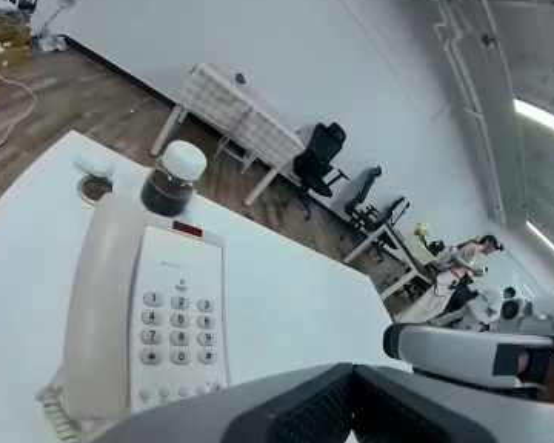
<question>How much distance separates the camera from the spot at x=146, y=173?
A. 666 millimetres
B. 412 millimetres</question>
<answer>B.</answer>
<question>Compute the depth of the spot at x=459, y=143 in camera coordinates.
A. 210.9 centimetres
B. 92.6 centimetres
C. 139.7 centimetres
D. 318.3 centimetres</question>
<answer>D.</answer>
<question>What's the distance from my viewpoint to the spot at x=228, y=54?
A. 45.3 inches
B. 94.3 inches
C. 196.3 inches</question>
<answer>B.</answer>
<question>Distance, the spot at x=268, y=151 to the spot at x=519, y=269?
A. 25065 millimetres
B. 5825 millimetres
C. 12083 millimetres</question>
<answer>B.</answer>
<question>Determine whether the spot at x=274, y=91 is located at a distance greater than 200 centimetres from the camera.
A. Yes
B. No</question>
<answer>A.</answer>
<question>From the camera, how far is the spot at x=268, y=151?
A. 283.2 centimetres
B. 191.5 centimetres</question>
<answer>B.</answer>
